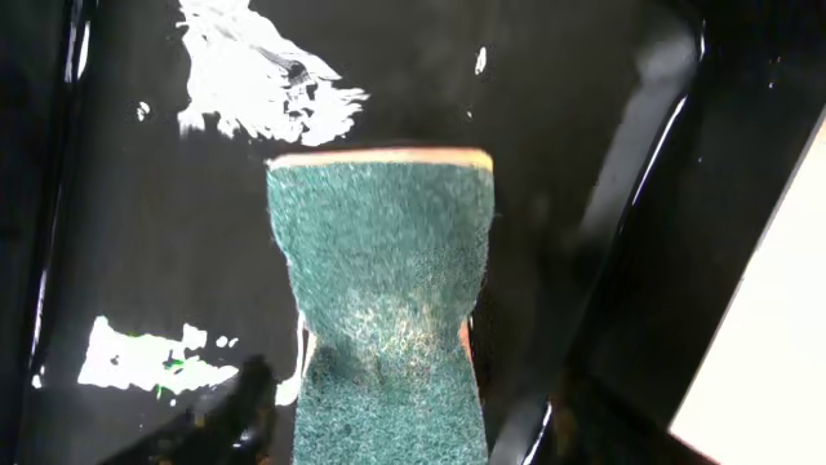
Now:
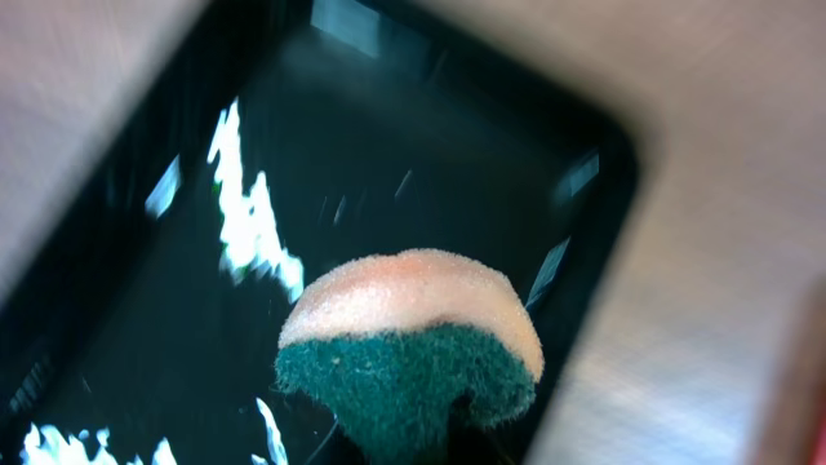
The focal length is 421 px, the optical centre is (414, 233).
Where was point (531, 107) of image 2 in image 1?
out of view
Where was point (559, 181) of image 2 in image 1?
[649, 56]
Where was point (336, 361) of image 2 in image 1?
moved
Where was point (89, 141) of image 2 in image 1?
out of view
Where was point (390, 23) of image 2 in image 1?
out of view
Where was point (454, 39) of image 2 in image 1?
out of view
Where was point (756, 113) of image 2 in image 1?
out of view
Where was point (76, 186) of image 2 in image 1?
out of view
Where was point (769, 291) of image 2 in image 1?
out of view
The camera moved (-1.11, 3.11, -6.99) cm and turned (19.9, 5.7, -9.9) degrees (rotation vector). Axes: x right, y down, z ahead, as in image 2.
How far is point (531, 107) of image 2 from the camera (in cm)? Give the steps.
Match in image 1: out of view, so can't triangulate
Estimated depth ≈ 19.6 cm
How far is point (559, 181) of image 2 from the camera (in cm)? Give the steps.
Match in image 1: (649, 56)
Lens distortion: small
Corrected for the turn = (649, 56) rotated by (-19.9, -5.7, 9.9) degrees = (596, 249)
Parallax in y = 249 − 181 = 68 px
Pixels from centre = 249 − 233 = 16 px
Depth = (focal length × move down − pixels from centre × move ahead) ÷ parallax = (421 × 3.11 − 16 × (-6.99)) ÷ 68 = (1309.31 − (-111.84)) ÷ 68 = 1421.15 ÷ 68 = 20.9 cm
